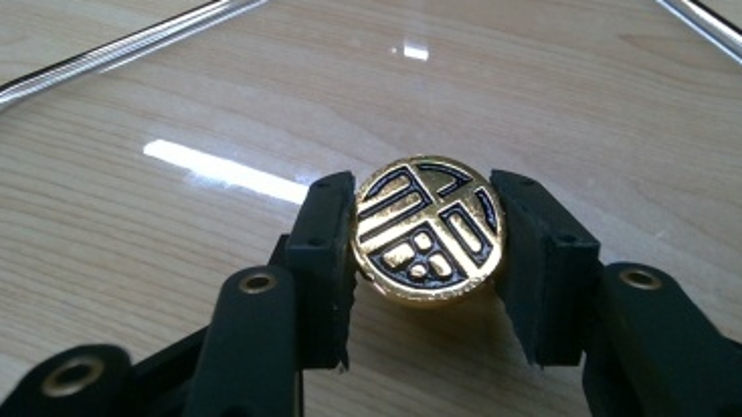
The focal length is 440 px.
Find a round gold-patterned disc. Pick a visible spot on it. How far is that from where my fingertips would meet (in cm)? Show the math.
Where the fingertips would meet: pixel (418, 199), depth ≈ 11.2 cm
Round gold-patterned disc: pixel (427, 239), depth ≈ 8.0 cm
Forward = object depth - fingertip depth = 8.0 - 11.2 = -3.2 cm
Right of the fingertips ≈ -0.1 cm
Down from the fingertips ≈ 0.5 cm
Distance = sqrt(forward^2 + right^2 + down^2) = sqrt((-3.2)^2 + (-0.1)^2 + 0.5^2) = 3.2 cm
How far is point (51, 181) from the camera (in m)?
0.14
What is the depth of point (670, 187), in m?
0.12
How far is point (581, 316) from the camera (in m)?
0.07
